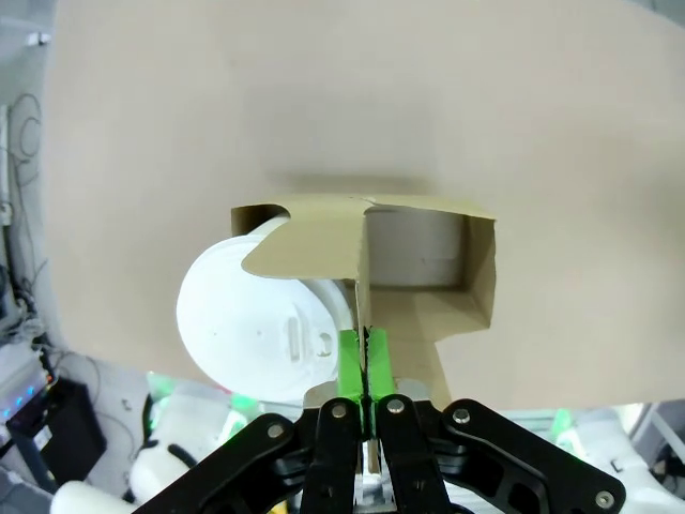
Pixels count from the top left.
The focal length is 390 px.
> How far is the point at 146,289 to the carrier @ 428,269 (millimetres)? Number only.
377
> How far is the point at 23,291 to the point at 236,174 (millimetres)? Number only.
2058
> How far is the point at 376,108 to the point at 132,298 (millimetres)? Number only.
412
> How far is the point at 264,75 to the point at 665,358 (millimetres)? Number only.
715
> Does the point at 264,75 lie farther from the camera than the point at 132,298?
No
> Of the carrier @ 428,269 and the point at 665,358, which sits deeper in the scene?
point at 665,358
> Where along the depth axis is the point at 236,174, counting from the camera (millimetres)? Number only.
437
